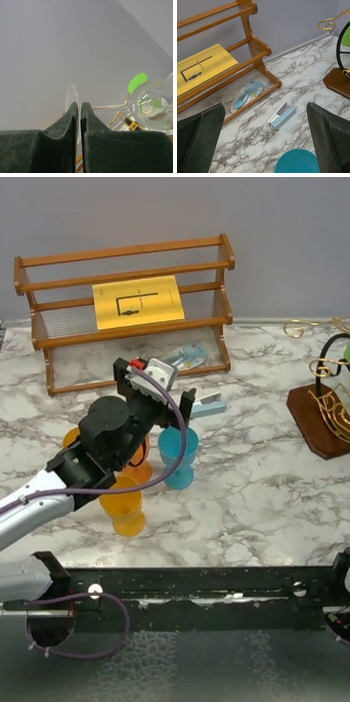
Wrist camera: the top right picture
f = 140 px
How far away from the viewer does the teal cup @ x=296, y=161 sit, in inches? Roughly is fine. I'd estimate 10 inches.
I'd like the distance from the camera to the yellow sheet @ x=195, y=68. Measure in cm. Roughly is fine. The camera is 46 centimetres from the yellow sheet @ x=195, y=68.
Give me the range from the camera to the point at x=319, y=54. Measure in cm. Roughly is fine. Looks like 67 centimetres.
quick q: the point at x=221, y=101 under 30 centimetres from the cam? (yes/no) no
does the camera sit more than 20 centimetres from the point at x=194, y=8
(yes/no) yes
